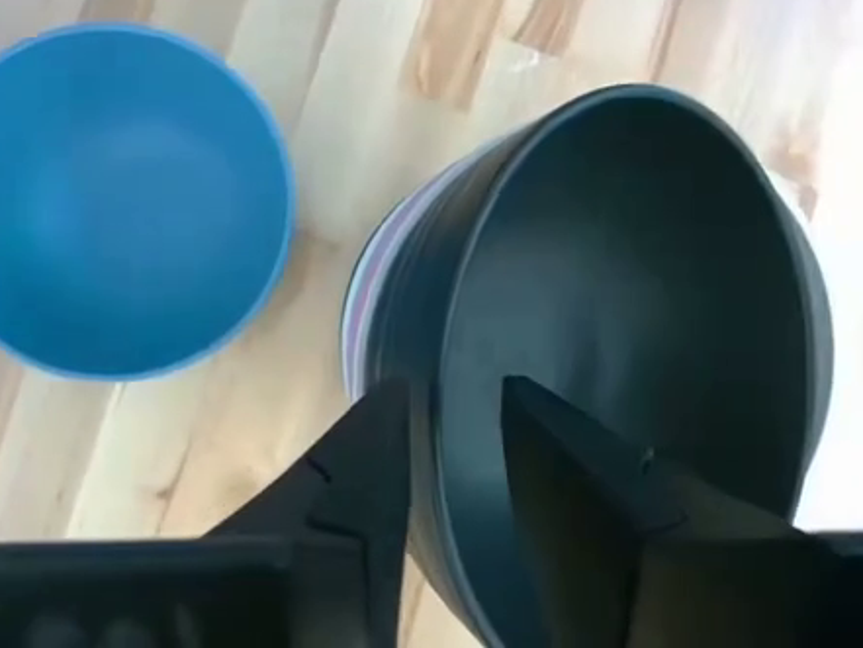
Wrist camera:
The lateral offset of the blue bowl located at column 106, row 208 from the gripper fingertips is 16.2 cm to the left.
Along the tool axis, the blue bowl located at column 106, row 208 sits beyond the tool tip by 21.4 cm.
